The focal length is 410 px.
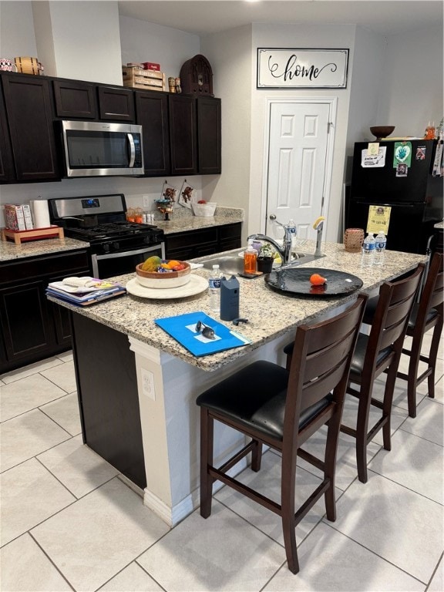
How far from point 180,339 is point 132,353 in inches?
14.5

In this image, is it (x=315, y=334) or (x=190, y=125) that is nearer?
(x=315, y=334)

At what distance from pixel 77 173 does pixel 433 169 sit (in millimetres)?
3290

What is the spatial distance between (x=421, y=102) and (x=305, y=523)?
448cm

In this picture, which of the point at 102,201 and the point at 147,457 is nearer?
the point at 147,457

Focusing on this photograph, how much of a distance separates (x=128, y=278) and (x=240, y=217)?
257cm

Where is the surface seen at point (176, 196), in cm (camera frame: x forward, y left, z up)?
(472, 52, 114)

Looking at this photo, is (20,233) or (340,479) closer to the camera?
(340,479)

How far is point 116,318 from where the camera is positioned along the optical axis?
5.49 feet

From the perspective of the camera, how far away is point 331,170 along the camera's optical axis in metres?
4.47

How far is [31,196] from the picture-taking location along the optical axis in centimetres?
354

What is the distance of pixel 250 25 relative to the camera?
13.1 ft

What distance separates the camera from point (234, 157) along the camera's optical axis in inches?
179

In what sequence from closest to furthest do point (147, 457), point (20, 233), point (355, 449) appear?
point (147, 457) < point (355, 449) < point (20, 233)

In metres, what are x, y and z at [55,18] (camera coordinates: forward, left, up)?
(3.17, 1.29, 2.16)

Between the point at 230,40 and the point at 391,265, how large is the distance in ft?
10.3

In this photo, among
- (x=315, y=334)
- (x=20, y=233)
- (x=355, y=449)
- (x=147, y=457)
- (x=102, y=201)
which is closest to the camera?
(x=315, y=334)

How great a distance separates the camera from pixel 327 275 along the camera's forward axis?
7.32 feet

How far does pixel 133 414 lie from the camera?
1845 millimetres

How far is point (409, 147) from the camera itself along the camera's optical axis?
397 cm

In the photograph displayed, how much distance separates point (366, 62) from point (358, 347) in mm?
3628

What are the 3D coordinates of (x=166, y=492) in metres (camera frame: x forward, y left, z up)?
(1.80, 0.24, -0.86)

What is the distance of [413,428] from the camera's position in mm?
2477
